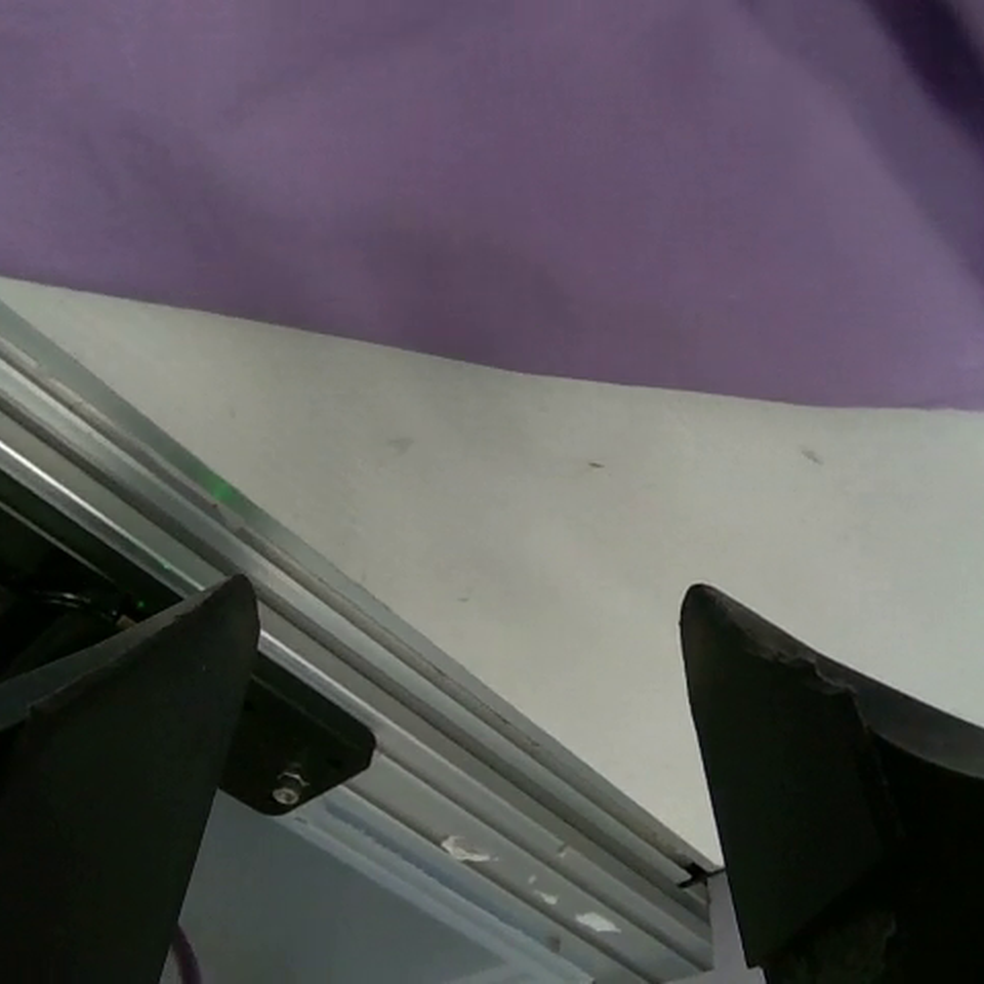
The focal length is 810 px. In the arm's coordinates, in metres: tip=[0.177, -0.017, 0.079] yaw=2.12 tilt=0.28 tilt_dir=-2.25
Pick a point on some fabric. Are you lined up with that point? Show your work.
Fabric: pixel (859, 203)
Spot straight below the gripper: (501, 410)
Gap right in the image ~ 0.075 m
Gap up in the image ~ 0.055 m
Image right, in the arm's axes = (cos(yaw), sin(yaw)) = (cos(2.12), sin(2.12)) = (-0.522, 0.853)
Image up, in the arm's axes = (-sin(yaw), cos(yaw)) = (-0.853, -0.522)
Move = gap right * image right + gap up * image up = 0.075 * (-0.522, 0.853) + 0.055 * (-0.853, -0.522) = (-0.086, 0.035) m
New position = tip + move = (0.177, -0.017) + (-0.086, 0.035) = (0.091, 0.018) m
Distance to move = sqrt((-0.086)**2 + 0.035**2) = 0.093 m
Lined up (within 0.02 m)? 0.093 >= 0.02, so no
